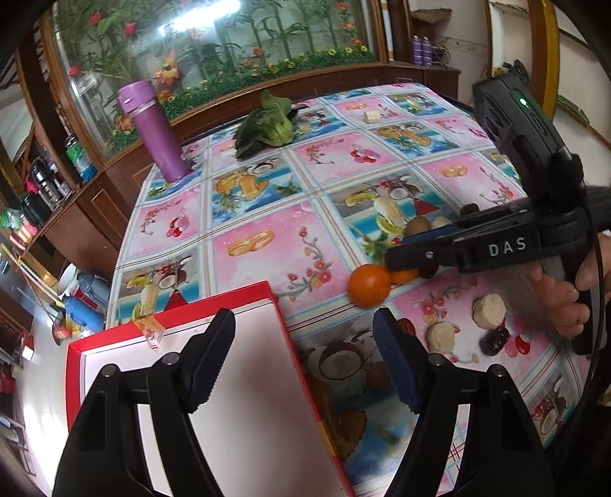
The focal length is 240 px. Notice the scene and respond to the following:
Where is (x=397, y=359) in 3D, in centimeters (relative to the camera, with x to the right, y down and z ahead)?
(3.4, 3.9, 7.4)

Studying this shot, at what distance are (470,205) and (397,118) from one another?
297mm

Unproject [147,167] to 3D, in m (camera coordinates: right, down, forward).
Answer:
(-0.850, -0.461, 1.023)

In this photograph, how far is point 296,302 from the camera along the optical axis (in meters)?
0.197

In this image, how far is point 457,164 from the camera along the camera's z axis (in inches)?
10.86

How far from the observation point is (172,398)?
5.2 cm

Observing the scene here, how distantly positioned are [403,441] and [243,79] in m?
1.402

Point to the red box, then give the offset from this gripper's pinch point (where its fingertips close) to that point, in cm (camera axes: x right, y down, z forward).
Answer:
(170, 321), offset (-11.7, 2.7, 4.7)

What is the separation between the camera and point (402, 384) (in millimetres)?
66

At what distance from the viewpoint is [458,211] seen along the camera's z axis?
223mm

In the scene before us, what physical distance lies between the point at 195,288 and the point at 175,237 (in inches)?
4.09

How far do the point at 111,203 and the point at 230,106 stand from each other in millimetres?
869

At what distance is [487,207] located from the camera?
0.720 feet

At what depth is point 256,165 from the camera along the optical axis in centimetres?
35.6

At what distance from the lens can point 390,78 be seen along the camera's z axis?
3.637 feet

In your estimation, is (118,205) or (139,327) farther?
(118,205)

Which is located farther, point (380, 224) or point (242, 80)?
point (242, 80)

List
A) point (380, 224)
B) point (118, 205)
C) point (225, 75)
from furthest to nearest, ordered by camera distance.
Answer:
1. point (118, 205)
2. point (225, 75)
3. point (380, 224)
